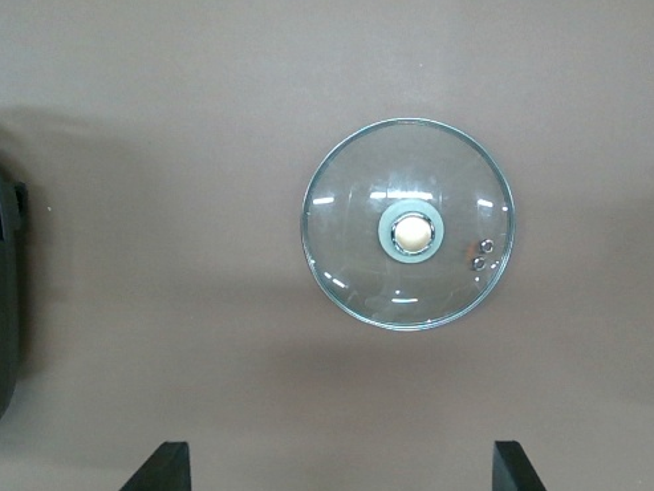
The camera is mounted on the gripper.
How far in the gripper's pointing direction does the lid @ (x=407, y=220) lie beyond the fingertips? 38.1 cm.
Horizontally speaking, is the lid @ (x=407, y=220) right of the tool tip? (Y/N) Y.
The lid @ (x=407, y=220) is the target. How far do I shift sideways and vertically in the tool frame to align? 4.3 cm right and 6.9 cm up.
